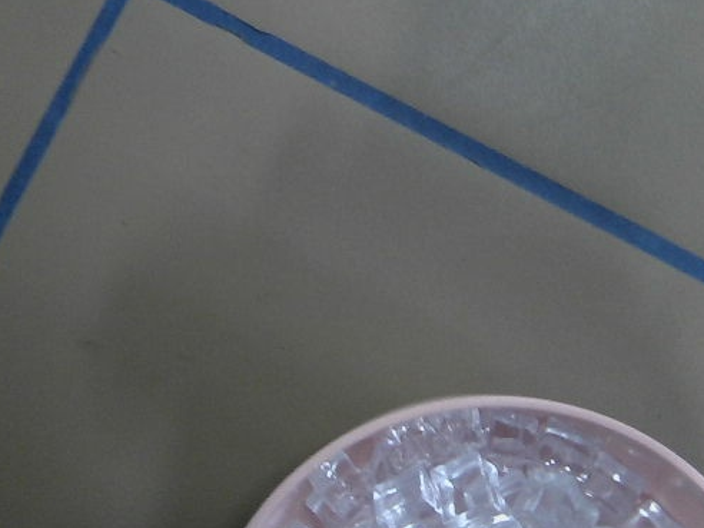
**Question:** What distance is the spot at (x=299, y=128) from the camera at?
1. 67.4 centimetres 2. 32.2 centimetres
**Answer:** 2

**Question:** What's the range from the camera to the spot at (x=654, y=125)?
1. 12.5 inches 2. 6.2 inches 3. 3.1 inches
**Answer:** 1

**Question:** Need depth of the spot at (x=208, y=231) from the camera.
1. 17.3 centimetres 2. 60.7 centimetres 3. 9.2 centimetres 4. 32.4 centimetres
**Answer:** 4

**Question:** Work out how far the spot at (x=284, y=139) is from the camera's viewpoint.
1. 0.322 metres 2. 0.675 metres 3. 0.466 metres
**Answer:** 1

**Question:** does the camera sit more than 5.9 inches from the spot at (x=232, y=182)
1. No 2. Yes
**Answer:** 2

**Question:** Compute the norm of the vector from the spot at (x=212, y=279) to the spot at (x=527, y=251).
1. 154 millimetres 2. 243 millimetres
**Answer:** 1

